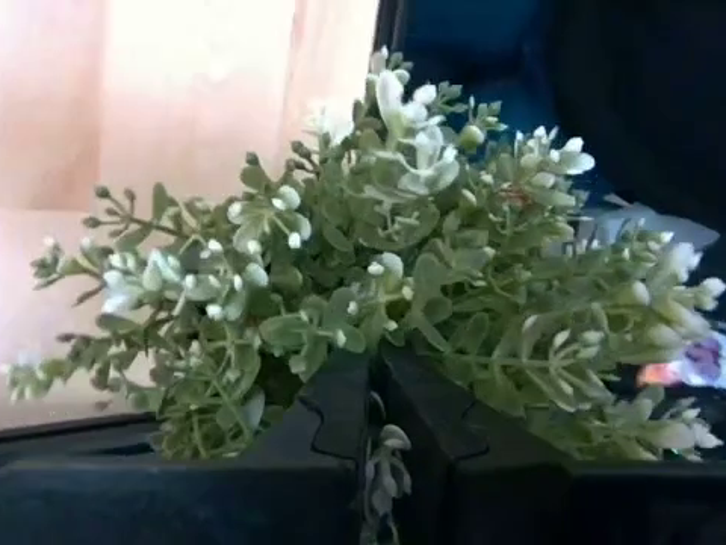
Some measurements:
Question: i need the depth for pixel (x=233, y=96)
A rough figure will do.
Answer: 25 cm

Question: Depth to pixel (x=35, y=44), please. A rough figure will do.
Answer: 20 cm

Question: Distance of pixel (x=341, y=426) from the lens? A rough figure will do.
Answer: 7 cm

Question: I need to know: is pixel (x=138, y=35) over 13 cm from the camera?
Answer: yes

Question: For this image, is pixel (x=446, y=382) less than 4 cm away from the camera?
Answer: no

